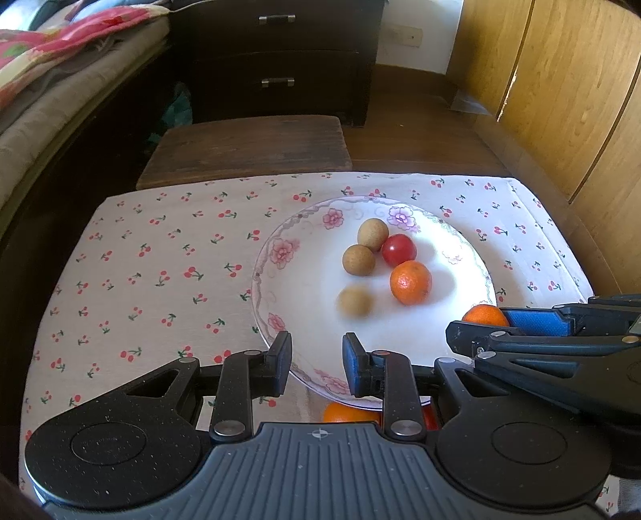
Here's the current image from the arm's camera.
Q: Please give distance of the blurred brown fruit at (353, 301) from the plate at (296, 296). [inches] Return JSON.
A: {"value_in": 1.7}
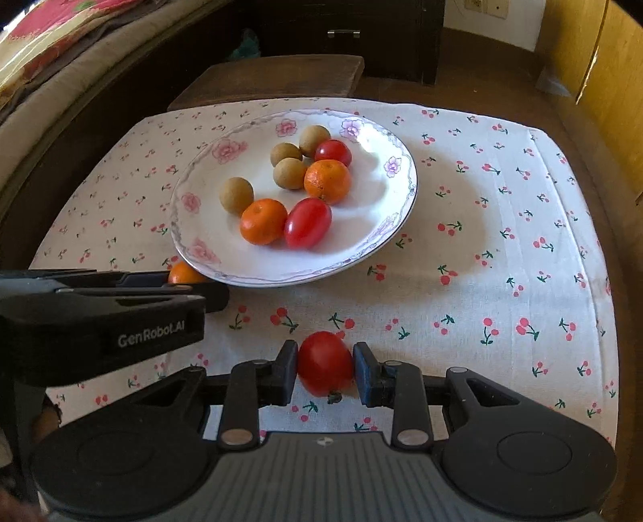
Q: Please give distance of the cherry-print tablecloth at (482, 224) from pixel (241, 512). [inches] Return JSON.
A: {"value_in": 9.0}
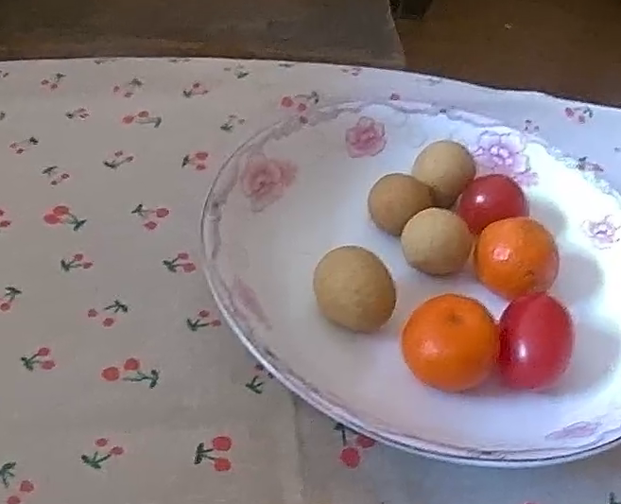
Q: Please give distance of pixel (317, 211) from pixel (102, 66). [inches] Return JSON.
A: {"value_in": 6.5}
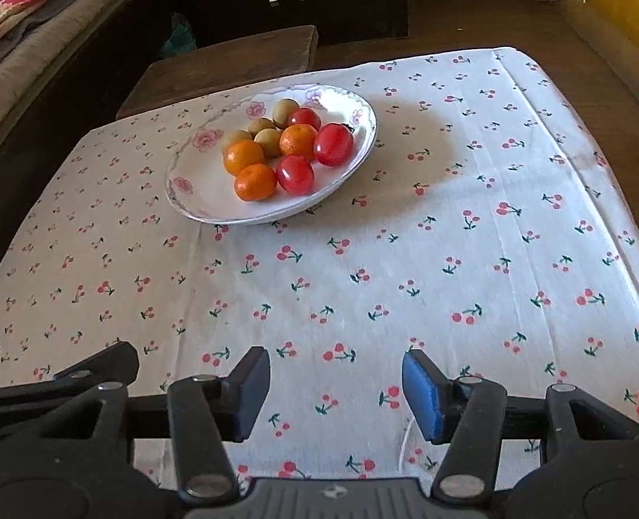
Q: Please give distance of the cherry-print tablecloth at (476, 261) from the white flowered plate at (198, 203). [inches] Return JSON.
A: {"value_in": 8.6}
